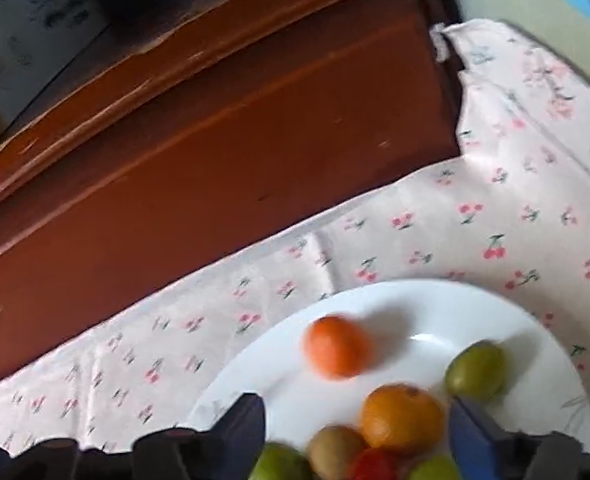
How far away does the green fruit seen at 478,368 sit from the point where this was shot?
~21.5 cm

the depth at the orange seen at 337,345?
~26.4 cm

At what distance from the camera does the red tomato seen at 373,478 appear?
~19.6 cm

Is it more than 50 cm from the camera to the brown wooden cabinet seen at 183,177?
no

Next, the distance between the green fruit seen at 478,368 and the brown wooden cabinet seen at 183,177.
~22.2 cm

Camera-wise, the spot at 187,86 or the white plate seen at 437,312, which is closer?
the white plate seen at 437,312

